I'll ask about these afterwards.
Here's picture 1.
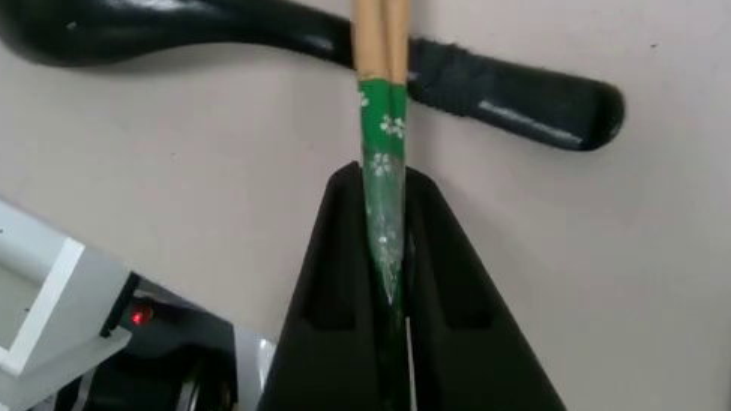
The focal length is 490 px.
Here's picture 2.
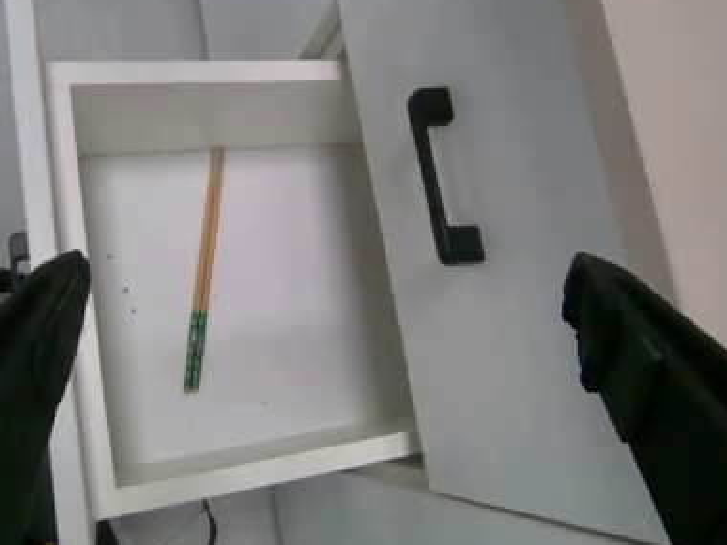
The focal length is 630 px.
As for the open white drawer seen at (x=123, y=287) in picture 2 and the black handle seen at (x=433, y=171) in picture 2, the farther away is the open white drawer.
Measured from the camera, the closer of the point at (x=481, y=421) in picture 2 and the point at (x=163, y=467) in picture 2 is the point at (x=481, y=421) in picture 2.
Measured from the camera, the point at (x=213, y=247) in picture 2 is 58 cm away.
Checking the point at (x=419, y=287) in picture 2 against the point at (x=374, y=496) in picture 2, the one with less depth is the point at (x=419, y=287) in picture 2.
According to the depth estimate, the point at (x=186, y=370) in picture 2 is 55 cm from the camera.
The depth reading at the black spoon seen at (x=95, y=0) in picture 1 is 11 cm.
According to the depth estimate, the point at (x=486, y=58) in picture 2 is 33 cm from the camera.
